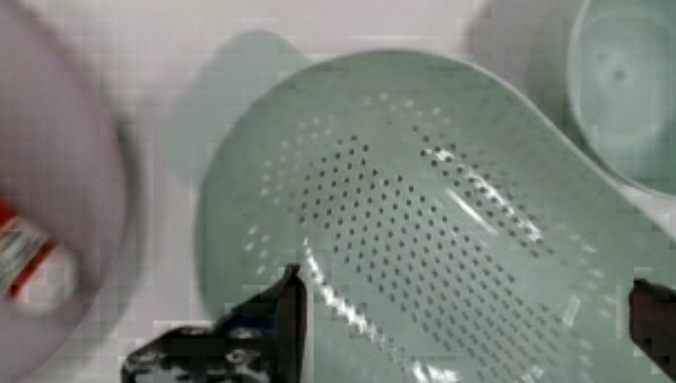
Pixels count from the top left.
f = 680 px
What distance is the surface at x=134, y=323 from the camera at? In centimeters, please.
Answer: 36.0 centimeters
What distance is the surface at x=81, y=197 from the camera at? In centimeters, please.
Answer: 34.9 centimeters
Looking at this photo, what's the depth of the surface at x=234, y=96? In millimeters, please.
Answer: 360 millimeters
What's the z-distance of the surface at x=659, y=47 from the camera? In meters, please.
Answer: 0.341 meters
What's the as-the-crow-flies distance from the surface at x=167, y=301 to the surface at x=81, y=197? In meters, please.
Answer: 0.069 meters
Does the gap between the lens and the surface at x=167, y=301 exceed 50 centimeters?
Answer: no
